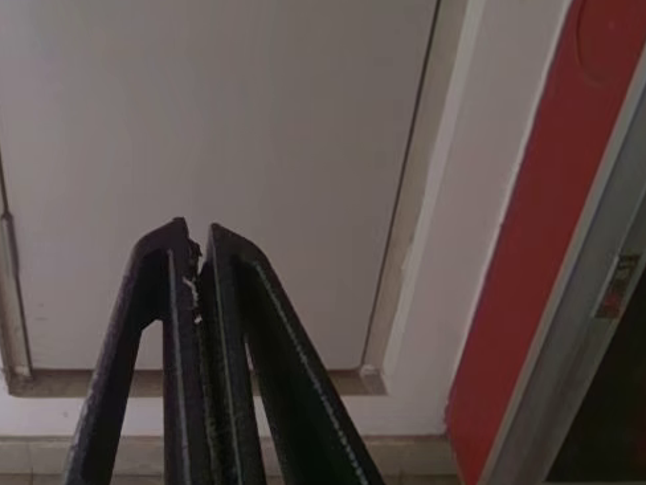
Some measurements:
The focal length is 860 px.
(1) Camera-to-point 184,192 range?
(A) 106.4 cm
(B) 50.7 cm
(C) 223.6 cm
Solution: (A) 106.4 cm
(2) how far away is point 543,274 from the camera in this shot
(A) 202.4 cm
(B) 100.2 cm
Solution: (B) 100.2 cm
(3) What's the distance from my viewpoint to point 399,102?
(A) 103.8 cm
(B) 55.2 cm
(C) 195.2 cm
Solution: (A) 103.8 cm
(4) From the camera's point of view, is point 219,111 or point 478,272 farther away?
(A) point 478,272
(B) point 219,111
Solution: (A) point 478,272
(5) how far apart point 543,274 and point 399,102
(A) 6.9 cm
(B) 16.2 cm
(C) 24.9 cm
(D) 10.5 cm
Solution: (C) 24.9 cm
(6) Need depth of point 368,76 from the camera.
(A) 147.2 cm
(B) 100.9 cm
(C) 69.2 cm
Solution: (B) 100.9 cm
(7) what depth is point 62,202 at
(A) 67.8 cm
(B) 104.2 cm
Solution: (B) 104.2 cm
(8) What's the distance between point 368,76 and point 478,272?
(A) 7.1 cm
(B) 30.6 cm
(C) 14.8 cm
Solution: (B) 30.6 cm
